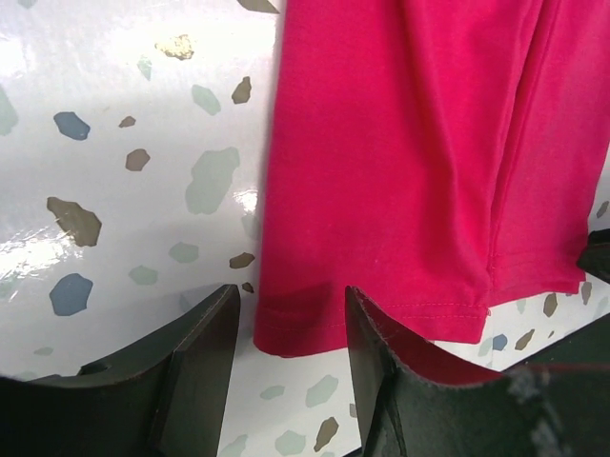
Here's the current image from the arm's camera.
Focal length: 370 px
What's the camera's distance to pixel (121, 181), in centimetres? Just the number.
12.4

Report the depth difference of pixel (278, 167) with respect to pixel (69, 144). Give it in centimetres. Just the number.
2.8

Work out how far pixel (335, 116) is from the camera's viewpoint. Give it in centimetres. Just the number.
14.8

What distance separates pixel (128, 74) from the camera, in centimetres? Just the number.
11.7

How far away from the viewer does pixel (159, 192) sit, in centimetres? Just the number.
13.0

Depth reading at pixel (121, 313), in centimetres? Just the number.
13.4

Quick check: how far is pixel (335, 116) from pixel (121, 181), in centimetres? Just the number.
8.2

